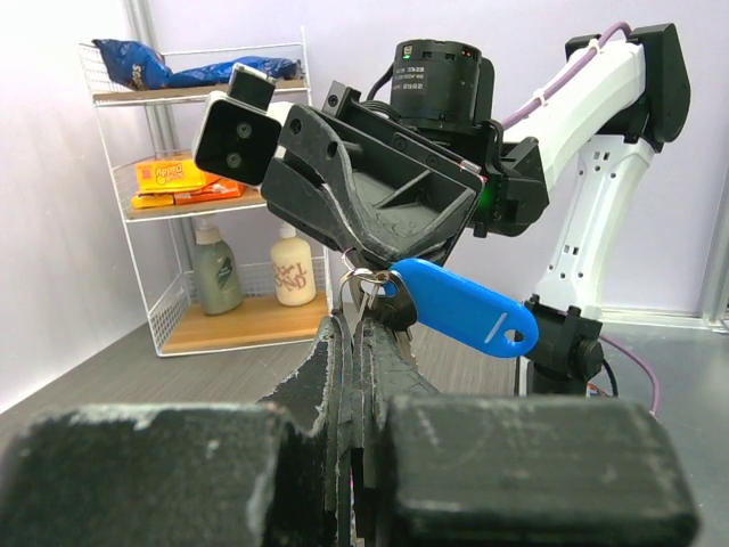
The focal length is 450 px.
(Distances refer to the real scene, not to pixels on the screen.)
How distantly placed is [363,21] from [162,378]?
0.669 meters

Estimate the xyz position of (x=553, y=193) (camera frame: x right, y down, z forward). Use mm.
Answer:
(322, -142, 765)

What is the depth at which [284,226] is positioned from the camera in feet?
2.817

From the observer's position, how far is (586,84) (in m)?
0.380

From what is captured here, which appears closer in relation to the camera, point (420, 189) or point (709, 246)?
point (420, 189)

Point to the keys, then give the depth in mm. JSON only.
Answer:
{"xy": [363, 305], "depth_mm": 142}

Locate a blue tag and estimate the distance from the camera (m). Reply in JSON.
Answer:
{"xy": [467, 308], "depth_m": 0.140}

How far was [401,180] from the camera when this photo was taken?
208mm

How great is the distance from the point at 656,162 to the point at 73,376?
3.273 feet

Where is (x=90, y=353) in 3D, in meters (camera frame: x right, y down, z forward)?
(-0.489, 0.138, 0.788)

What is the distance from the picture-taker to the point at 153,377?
70.0 centimetres

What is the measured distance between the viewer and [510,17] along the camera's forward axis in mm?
690

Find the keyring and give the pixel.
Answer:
(360, 277)

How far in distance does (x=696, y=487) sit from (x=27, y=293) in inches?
36.39

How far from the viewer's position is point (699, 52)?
2.105 feet

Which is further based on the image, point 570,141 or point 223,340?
point 223,340

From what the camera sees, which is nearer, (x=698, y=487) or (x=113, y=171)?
(x=698, y=487)

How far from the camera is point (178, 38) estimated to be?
834mm

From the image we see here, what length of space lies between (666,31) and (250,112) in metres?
0.379

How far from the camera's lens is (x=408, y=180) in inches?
8.13
